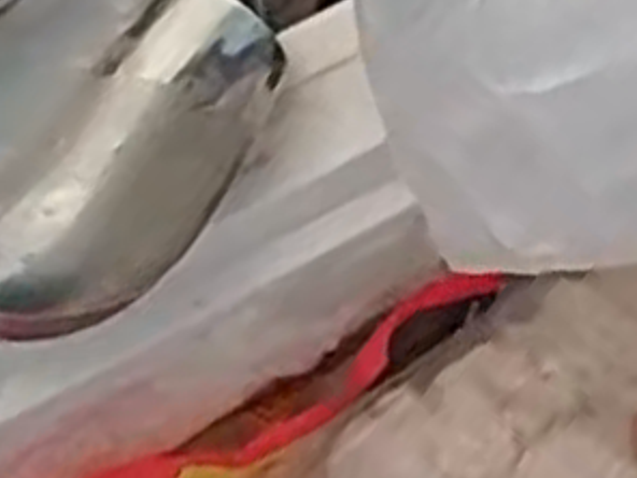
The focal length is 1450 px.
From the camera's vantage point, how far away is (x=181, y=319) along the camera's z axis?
0.417m

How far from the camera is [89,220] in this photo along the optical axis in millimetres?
375

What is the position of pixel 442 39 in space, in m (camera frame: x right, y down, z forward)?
(0.026, -0.042, 0.305)

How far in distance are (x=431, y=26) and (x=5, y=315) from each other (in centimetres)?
13.2

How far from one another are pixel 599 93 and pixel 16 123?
168 mm

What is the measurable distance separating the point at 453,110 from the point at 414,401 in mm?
147

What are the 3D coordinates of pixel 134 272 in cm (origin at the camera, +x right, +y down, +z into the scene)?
(-4.7, 0.8, 37.4)

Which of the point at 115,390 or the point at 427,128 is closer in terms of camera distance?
the point at 427,128

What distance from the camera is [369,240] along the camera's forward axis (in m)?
0.421

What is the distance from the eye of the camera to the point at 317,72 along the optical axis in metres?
0.411

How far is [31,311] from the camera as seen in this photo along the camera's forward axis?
0.367 meters

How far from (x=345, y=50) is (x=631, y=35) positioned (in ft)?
0.469

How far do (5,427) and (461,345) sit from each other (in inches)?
5.44

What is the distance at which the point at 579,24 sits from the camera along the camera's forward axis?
28.3 centimetres

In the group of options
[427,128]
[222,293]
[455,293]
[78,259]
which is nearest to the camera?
[427,128]

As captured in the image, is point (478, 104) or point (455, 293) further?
point (455, 293)

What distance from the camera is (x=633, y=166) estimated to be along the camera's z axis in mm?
296

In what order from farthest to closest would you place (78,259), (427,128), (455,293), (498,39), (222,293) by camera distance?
1. (455,293)
2. (222,293)
3. (78,259)
4. (427,128)
5. (498,39)

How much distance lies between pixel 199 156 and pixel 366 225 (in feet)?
0.197

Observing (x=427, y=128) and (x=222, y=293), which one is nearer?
(x=427, y=128)

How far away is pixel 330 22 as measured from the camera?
416 millimetres

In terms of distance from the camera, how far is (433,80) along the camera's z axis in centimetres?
31.0

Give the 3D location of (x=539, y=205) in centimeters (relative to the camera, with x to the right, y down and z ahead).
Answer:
(4.9, -0.7, 31.9)
